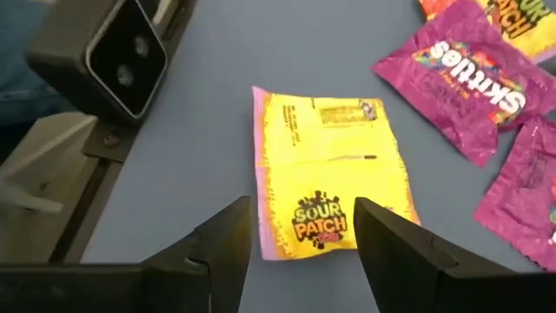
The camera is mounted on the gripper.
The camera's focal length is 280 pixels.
Input: If the picture stays fixed, which way must the frame move to put the magenta packet located at (460, 64) in the centre, left or right?
Output: Right
Input: With the origin at the yellow square packet located at (326, 177) and x increasing to the left in the image, is the magenta packet located at (460, 64)'s x coordinate negative or positive?
Output: Negative
